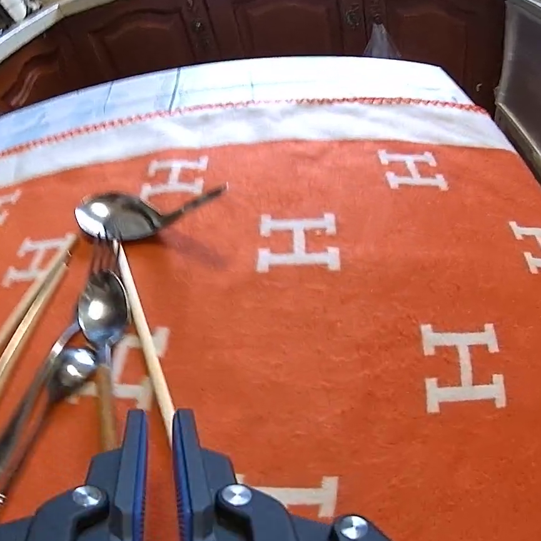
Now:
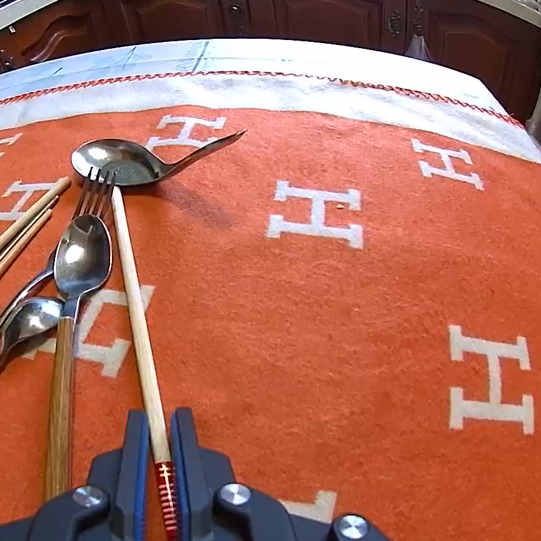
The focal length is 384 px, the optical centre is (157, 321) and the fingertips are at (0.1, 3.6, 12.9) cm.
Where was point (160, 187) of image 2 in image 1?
[160, 236]
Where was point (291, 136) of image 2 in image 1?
[269, 168]
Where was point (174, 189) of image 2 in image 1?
[172, 236]
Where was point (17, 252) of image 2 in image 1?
[43, 308]
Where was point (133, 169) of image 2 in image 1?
[133, 220]
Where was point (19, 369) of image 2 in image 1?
[68, 413]
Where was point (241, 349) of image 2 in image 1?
[248, 372]
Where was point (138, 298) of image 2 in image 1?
[148, 336]
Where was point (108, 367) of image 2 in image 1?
[141, 401]
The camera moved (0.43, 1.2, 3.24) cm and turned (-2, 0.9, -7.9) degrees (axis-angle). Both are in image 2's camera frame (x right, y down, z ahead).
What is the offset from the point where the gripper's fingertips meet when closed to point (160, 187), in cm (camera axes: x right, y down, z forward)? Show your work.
In image 1: (160, 236)
Lens distortion: too large to triangulate
Depth by eye ≈ 20.3 cm
Right of the camera ≈ 0.2 cm
Down from the camera ≈ -7.4 cm
From the fingertips = (right, down, depth) − fingertips = (0.2, -7.4, 20.3) − (0.1, 3.6, 12.9) = (0.1, -11.0, 7.4) cm
Is that point where the fingertips would close? no
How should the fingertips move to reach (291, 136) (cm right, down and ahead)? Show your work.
In image 1: (269, 168)
Lens distortion: too large to triangulate
Depth by eye ≈ 20.9 cm
Right of the camera ≈ 8.4 cm
Down from the camera ≈ -11.5 cm
From the fingertips = (right, down, depth) − fingertips = (8.4, -11.5, 20.9) − (0.1, 3.6, 12.9) = (8.3, -15.1, 8.0) cm
Is that point where the fingertips would close? no
